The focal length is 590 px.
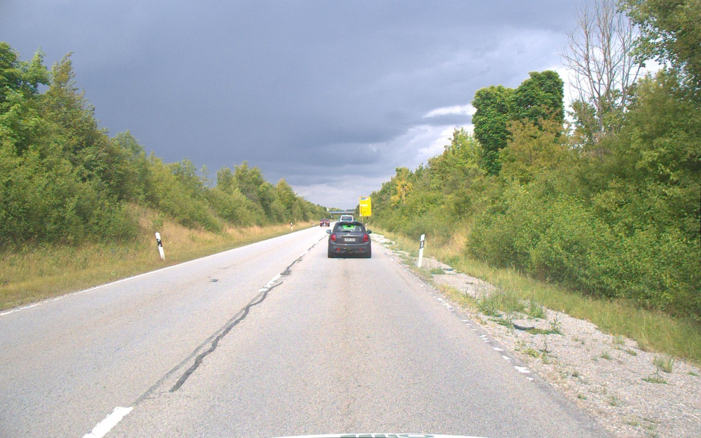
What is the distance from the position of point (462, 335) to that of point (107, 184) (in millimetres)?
22258

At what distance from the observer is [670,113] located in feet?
43.9

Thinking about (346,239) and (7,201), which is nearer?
(7,201)

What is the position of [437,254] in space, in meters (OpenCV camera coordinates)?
(3.93, 1.79, 28.55)

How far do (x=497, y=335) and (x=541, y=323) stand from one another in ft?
5.27

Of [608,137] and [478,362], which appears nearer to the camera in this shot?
[478,362]

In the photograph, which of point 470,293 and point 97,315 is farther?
point 470,293

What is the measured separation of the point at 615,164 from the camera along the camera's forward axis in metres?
16.8

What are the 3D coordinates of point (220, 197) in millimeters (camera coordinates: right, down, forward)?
(-12098, -1550, 52442)

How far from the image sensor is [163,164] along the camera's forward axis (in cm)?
4056

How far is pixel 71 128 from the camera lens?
2631cm

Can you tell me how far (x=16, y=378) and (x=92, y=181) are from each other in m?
21.4

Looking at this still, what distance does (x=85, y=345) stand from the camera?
7.10 meters

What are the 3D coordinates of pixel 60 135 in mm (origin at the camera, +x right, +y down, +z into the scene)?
(-12280, -3154, 24427)

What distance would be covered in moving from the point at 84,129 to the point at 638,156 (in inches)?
875

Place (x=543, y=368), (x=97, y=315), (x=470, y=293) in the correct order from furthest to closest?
1. (x=470, y=293)
2. (x=97, y=315)
3. (x=543, y=368)

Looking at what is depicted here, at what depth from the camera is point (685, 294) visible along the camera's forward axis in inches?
376

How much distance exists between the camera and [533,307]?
10.5m

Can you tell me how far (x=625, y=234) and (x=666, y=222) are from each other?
43.1 inches

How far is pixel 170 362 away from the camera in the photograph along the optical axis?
249 inches

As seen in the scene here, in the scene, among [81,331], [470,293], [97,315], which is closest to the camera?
[81,331]

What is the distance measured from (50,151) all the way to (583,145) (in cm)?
1921

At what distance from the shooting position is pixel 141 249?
85.6 ft
